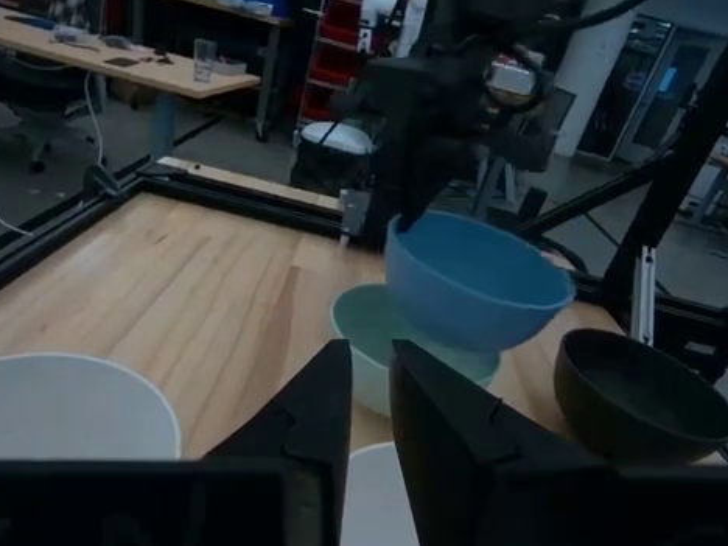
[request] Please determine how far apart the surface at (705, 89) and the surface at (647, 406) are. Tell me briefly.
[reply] About 433 millimetres, straight-line.
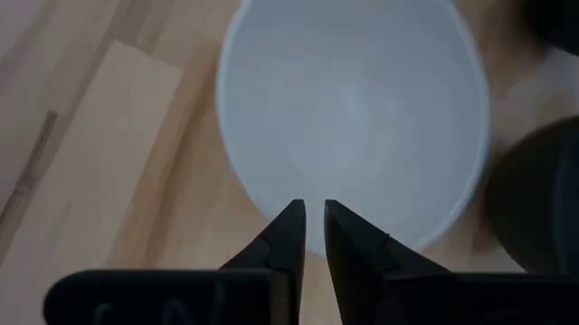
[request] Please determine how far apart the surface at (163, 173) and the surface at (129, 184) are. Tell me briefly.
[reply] About 19 millimetres, straight-line.
